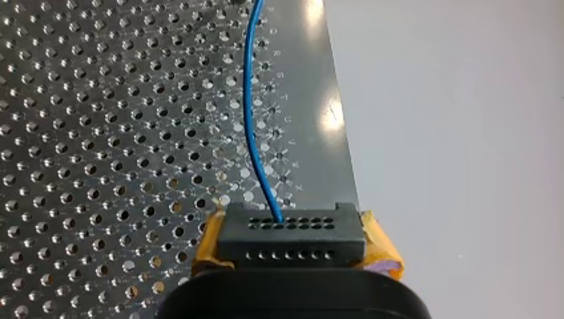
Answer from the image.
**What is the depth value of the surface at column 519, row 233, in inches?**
About 14.7 inches.

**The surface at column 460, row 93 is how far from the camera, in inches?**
Approximately 14.9 inches.

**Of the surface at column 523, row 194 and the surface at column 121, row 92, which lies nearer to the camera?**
Pretty sure it's the surface at column 121, row 92.

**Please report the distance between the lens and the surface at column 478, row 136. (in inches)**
Roughly 14.8 inches from the viewpoint.

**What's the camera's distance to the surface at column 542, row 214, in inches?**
The camera is 14.9 inches from the surface at column 542, row 214.

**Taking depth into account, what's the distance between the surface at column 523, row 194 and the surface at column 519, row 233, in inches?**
Best guess: 1.4 inches.

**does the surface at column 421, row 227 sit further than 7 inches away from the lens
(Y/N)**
Y.

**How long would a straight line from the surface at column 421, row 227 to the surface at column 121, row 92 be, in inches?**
I'd say 11.1 inches.

